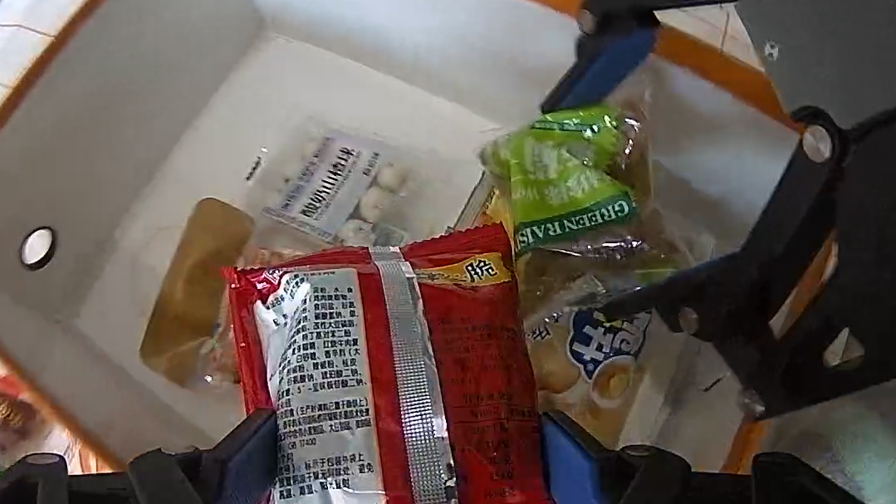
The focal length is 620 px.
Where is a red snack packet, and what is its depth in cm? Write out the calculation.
Position in the image: (392, 367)
Edge pixels: (280, 450), (535, 412)
Size in the image = sqrt((535 - 280)^2 + (450 - 412)^2) = 258 px
True size: about 6.1 cm
Depth = focal length * true size / size in the image = 620 * 6.1 / 258 = 14.7 cm
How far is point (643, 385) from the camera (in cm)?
23.3
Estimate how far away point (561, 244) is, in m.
0.186
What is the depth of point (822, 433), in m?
0.214
